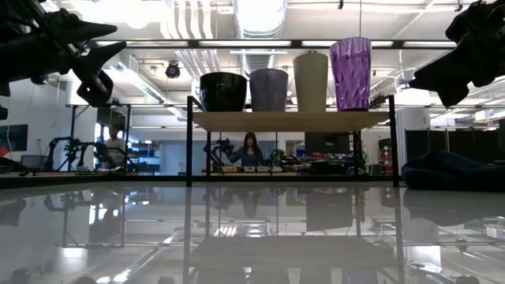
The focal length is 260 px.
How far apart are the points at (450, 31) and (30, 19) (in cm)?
60.3
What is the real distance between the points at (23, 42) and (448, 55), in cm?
60.4
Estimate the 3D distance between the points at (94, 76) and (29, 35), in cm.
9.7
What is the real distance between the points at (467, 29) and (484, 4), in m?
0.037
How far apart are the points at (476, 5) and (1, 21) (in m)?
0.687
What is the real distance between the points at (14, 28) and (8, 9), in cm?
2.8
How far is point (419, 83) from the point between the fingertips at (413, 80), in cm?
1.7
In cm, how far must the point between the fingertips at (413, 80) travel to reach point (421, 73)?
1.9
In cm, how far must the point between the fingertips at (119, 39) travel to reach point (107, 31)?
1.9
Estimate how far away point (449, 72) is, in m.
0.355
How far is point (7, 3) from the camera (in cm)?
31.3
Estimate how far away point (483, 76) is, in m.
0.376
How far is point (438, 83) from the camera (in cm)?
39.4
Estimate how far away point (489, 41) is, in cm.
32.8
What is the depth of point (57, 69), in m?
0.387
